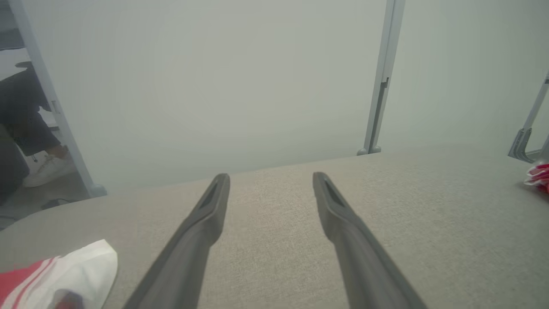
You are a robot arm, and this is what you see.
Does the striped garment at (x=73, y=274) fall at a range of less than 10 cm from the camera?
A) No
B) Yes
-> A
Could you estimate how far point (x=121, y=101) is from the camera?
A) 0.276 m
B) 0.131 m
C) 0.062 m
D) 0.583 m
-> D
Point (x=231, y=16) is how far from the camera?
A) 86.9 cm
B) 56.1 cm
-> B
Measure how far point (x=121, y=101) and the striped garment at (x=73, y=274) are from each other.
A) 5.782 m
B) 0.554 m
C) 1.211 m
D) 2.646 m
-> B
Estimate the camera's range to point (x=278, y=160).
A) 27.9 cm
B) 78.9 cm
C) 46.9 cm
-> B
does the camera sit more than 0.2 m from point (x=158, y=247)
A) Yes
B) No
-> A
